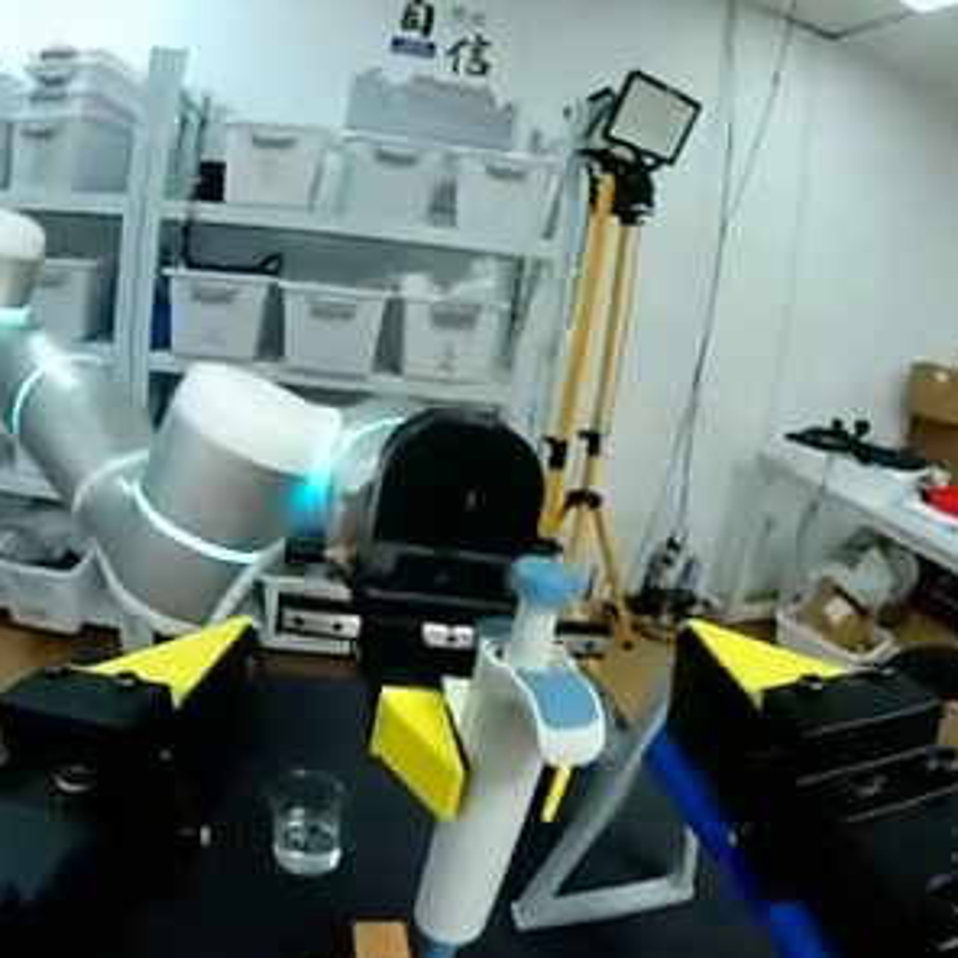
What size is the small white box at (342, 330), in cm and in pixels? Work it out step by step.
Real size ≈ 23.8 cm
Endpoints: (287, 324), (377, 335)
Size in pixels = √((377 - 287)² + (335 - 324)²) = 91 px
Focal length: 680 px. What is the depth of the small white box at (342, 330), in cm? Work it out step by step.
Depth = focal length · real size / size in pixels = 680 · 23.8 / 91 = 177.8 cm
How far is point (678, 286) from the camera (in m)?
2.583
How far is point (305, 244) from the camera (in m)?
2.173
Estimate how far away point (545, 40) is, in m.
2.316
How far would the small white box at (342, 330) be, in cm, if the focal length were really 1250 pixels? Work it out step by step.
Depth = focal length · real size / size in pixels = 1250 · 23.8 / 91 = 326.9 cm
